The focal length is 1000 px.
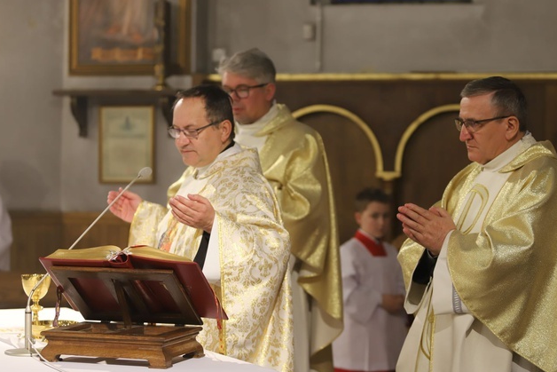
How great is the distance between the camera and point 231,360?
2946mm

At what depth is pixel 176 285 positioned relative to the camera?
2784 mm

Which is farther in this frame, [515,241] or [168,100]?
[168,100]

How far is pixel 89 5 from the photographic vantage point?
376 inches

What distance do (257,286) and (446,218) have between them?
0.74 meters

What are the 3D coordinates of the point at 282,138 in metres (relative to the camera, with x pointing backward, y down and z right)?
(-5.07, -0.24, 0.02)

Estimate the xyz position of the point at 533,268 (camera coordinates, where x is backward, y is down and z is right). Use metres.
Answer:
(-3.57, 0.30, 0.91)

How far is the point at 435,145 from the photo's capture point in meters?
9.19

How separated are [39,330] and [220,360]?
708 millimetres

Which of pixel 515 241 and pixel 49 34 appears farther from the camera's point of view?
pixel 49 34

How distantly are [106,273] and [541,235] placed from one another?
1.61 m

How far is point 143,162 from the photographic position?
960 cm

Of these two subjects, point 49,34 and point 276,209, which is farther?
point 49,34

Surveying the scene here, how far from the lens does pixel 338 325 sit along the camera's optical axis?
16.6 ft

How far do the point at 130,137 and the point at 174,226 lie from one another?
5791mm

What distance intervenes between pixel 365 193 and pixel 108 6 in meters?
3.67

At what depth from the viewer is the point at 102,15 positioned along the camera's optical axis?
952cm

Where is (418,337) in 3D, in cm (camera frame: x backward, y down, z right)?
(-402, 61, 56)

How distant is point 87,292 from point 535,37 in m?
7.20

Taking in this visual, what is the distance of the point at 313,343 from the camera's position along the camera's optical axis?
5.08m

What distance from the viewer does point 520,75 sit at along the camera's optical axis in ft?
29.3
